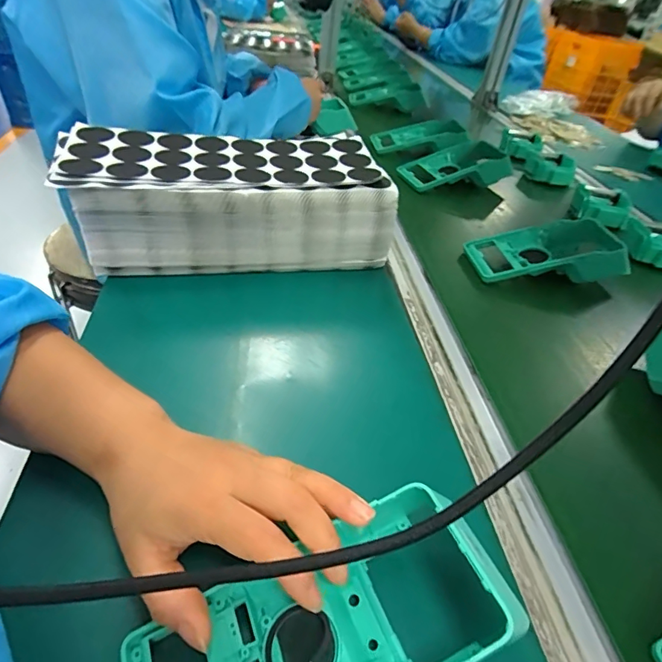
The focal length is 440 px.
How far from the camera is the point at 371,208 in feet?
1.472

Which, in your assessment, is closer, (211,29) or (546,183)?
(211,29)

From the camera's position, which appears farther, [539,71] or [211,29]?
[539,71]

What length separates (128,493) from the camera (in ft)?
0.779

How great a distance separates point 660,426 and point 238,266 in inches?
16.44

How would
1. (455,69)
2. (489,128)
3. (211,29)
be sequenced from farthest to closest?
(455,69) → (489,128) → (211,29)

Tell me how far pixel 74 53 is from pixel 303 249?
1.347 ft

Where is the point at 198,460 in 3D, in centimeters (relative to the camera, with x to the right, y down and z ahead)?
(-7.2, 7.0, 24.0)

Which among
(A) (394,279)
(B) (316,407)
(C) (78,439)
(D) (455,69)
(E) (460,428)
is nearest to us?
(C) (78,439)

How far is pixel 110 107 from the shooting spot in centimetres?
57.5

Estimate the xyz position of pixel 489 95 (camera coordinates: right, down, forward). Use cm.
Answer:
(43.0, -63.7, 119.4)

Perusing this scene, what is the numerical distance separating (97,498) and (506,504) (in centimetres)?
26.6

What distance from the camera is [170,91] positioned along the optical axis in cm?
54.8

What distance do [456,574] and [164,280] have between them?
1.212 feet

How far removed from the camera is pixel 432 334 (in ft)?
1.420

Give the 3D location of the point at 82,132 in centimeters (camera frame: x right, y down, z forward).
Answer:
(-24.6, -19.7, 43.8)

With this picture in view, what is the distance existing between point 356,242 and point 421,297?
0.092 meters

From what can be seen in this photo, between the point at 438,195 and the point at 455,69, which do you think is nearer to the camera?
the point at 438,195

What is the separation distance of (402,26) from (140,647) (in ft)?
7.919

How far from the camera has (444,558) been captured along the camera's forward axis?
271mm

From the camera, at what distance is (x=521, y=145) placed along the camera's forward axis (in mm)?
860

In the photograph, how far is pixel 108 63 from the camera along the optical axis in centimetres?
55.0

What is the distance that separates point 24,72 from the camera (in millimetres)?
611
